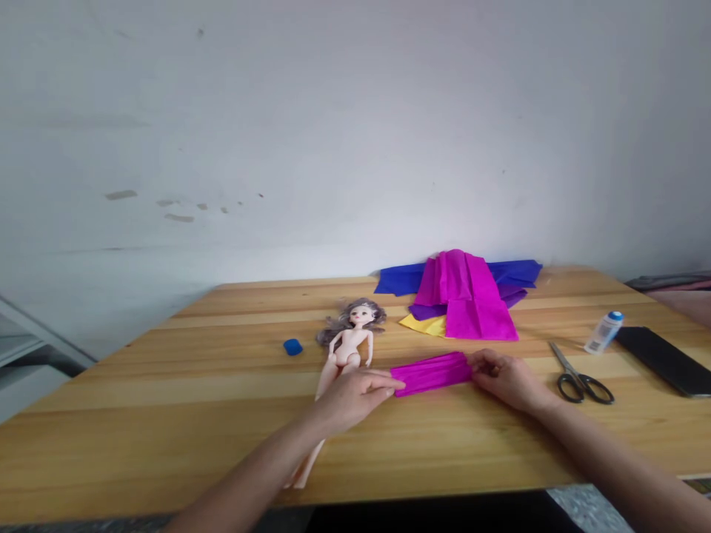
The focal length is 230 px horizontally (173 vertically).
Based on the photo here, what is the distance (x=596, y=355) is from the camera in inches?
12.51

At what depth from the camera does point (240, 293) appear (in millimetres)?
810

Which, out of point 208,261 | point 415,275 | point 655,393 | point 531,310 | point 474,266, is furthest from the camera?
point 208,261

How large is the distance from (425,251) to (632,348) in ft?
1.802

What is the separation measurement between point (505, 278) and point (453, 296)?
185mm

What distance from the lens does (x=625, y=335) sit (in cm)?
33.2

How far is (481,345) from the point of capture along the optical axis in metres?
0.400

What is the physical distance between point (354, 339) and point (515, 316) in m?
0.358

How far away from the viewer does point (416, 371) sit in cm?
34.9

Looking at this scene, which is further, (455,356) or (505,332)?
(505,332)

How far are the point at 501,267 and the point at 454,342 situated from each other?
0.347 m

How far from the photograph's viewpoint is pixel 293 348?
1.622 ft

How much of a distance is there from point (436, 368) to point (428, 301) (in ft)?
0.771

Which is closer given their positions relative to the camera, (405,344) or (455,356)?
(455,356)

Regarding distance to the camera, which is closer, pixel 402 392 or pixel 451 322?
pixel 402 392

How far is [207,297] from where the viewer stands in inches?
32.39

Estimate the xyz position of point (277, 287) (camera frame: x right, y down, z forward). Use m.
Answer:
(-0.224, 0.087, 0.811)

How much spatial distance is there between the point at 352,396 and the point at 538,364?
31.5 cm

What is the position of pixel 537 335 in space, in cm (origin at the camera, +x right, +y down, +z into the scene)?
(36.3, 18.5, 39.1)

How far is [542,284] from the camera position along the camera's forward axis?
535 millimetres

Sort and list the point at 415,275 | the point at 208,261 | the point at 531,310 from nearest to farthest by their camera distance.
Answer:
the point at 531,310 < the point at 415,275 < the point at 208,261

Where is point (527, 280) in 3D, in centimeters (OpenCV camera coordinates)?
(47.4, 5.3, 54.9)

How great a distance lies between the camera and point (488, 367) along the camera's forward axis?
1.078ft
